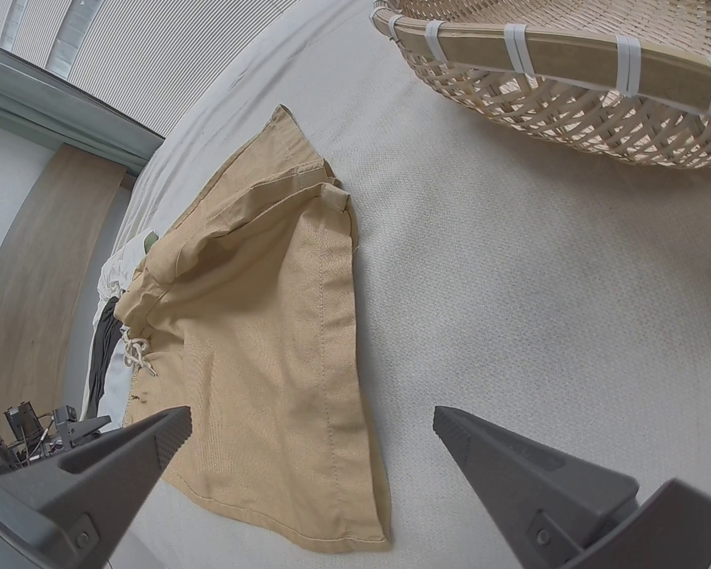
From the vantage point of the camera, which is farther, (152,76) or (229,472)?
(152,76)

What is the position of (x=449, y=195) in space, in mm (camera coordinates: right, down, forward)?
(56, -51, 148)

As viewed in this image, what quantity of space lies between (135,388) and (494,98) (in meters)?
0.52

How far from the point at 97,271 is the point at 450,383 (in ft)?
4.30

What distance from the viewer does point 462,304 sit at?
5.14 inches

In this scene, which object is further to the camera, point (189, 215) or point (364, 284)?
point (189, 215)

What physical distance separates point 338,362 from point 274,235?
109mm

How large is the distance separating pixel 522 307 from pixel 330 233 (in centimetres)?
11.9

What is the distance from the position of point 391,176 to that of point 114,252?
3.741 feet

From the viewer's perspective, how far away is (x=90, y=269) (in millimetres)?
753

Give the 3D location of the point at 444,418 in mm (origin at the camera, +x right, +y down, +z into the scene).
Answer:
(33, 48, 88)

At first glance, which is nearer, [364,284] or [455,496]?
[455,496]

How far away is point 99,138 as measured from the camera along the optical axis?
0.77 m

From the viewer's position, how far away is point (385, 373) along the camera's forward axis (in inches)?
5.63

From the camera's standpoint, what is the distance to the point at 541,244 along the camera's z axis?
0.377 ft

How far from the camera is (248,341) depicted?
8.32 inches

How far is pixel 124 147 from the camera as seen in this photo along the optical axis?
2.893ft

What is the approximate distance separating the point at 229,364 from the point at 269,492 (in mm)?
116

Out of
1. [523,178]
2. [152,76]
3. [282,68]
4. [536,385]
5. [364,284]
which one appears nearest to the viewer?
[536,385]

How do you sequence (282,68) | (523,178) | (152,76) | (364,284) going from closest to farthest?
(523,178) → (364,284) → (282,68) → (152,76)

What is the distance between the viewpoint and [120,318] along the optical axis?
0.30 meters

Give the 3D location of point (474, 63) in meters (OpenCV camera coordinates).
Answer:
(0.048, -0.080, 0.076)

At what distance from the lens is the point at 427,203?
0.508ft
